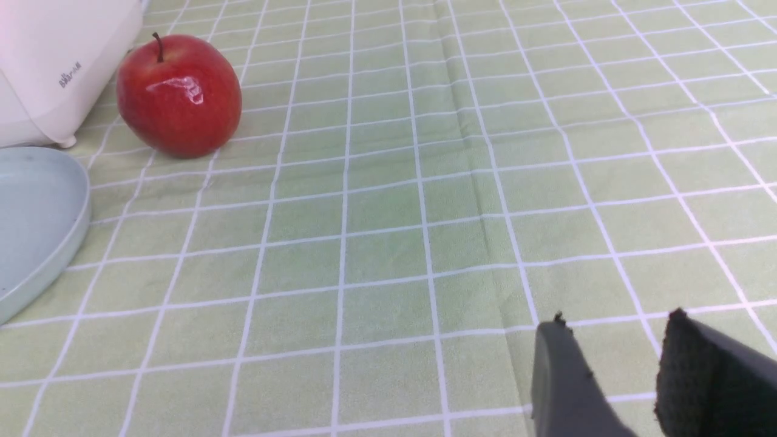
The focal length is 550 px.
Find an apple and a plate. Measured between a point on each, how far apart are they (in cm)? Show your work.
Apple: at (179, 96), depth ≈ 35.4 cm
Plate: at (44, 178), depth ≈ 39.4 cm
Difference across the image ≈ 12.2 cm
Depth difference = 39.4 - 35.4 = 4.0 cm
Total distance = sqrt(difference across the image^2 + depth difference^2) = sqrt(12.2^2 + 4.0^2) = 12.8 cm
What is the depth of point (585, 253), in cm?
29.0
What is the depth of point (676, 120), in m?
0.362
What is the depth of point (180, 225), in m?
0.348
